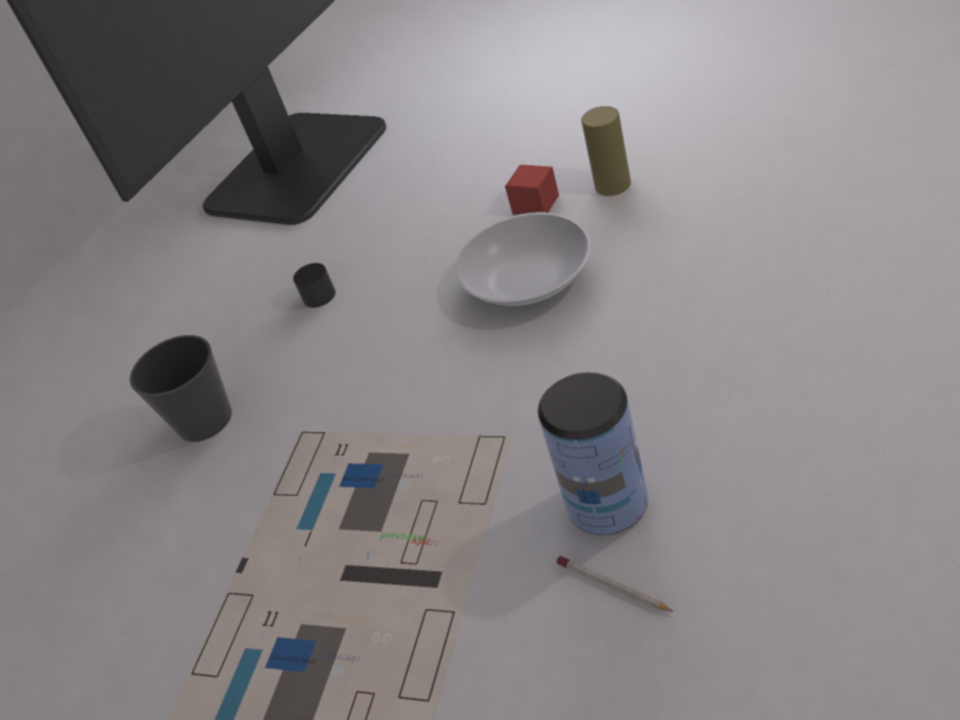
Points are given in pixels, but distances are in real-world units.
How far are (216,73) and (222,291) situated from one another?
0.807ft

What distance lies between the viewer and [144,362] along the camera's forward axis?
1.006 meters

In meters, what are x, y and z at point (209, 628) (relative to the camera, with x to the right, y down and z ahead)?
(-0.219, 0.217, 0.853)

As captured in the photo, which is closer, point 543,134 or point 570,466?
point 570,466

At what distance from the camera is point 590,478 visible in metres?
0.773

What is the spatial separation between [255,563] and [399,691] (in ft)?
0.627

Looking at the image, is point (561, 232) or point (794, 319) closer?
point (794, 319)

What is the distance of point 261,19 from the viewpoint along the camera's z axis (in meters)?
1.240

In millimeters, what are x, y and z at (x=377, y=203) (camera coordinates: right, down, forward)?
(-120, -184, 1241)

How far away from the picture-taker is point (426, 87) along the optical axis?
1415mm

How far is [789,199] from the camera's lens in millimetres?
1063

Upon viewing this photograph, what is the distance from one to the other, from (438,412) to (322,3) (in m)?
0.638

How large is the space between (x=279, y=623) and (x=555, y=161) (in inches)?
24.66

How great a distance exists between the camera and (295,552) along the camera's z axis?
888 mm

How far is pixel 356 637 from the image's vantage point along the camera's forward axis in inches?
31.99

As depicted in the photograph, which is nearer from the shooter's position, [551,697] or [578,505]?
[551,697]

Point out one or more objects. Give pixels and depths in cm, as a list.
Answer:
- bowl (523,258): 109.3 cm
- cylinder (606,150): 110.0 cm

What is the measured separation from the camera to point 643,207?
3.649 feet
